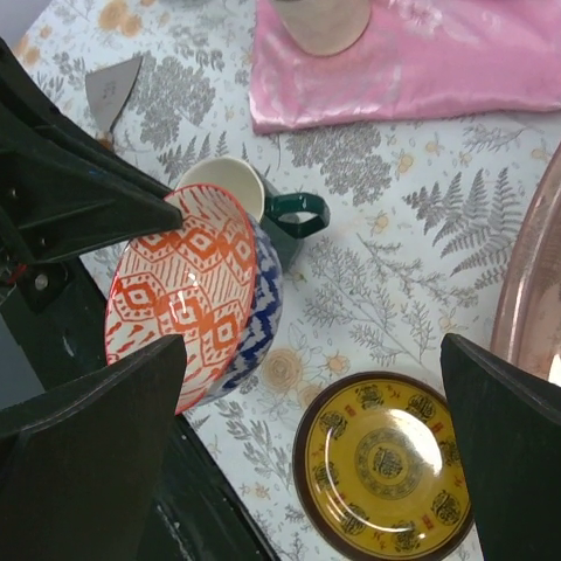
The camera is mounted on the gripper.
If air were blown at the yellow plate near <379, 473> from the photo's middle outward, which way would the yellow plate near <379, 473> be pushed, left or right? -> right
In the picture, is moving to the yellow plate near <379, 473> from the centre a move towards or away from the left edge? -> away from
